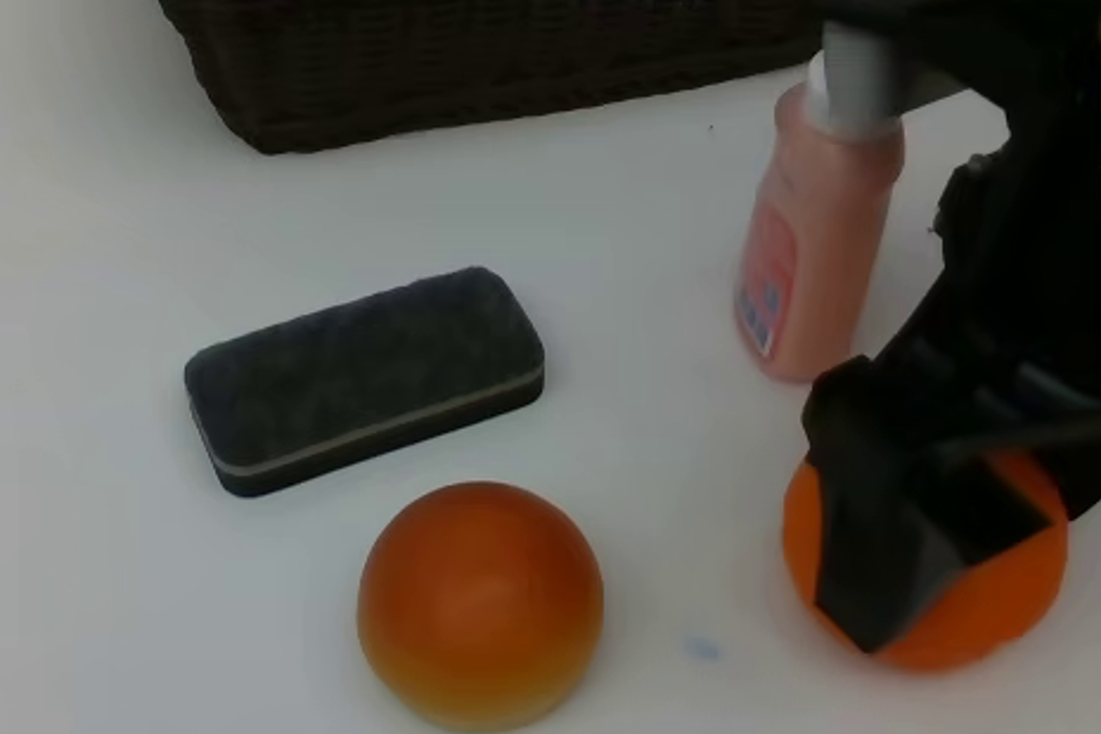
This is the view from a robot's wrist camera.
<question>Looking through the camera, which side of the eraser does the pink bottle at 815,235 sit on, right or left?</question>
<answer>Right.</answer>
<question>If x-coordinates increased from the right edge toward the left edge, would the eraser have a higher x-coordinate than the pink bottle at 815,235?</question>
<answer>Yes.</answer>
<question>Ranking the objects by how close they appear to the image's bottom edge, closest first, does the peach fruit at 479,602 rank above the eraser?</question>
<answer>Yes.</answer>
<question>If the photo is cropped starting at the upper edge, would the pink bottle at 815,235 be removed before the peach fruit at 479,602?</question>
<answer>Yes.</answer>
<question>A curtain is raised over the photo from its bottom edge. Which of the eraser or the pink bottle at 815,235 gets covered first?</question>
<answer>The eraser.</answer>
